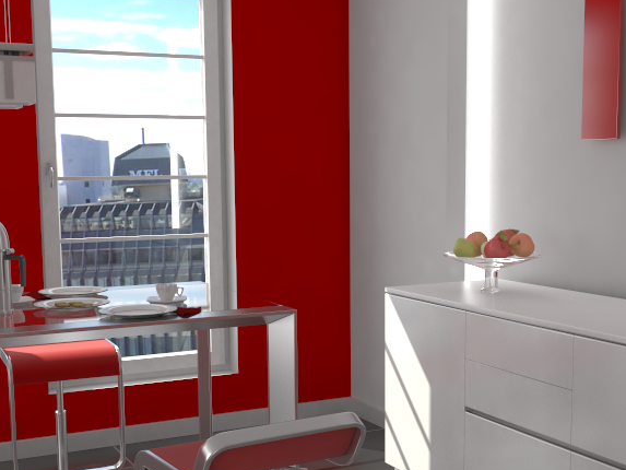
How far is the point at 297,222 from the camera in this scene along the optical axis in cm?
530

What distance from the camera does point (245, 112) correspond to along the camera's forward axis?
16.8 ft

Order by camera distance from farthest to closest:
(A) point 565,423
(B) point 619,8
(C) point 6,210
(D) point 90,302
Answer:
(C) point 6,210
(B) point 619,8
(A) point 565,423
(D) point 90,302

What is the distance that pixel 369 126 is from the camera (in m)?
5.21

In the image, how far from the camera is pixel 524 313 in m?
3.41

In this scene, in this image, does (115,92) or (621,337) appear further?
(115,92)

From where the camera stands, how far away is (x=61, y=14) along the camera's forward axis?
15.8ft

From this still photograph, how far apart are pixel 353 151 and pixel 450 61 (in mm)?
990

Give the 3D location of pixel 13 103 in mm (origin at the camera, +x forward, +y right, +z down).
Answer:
(2703, -821, -360)

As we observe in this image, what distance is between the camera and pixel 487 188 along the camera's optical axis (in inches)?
182

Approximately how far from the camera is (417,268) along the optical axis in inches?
190

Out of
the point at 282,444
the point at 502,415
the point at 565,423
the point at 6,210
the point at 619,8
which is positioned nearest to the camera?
the point at 282,444

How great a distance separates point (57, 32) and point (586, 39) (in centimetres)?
251

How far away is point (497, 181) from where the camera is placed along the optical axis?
4563 millimetres

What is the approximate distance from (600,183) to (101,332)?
7.51 feet

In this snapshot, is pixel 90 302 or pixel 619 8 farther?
pixel 619 8

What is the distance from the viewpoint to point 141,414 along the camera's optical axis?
4967 mm

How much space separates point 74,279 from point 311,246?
1285mm

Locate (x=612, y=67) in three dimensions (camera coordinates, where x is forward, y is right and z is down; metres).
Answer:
(3.79, 1.17, -0.65)

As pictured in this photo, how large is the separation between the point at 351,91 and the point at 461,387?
2.20 m

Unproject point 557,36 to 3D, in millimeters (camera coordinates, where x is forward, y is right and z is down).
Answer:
(4160, 1043, -842)

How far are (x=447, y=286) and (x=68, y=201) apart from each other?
1.97 m

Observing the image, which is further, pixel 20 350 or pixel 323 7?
pixel 323 7
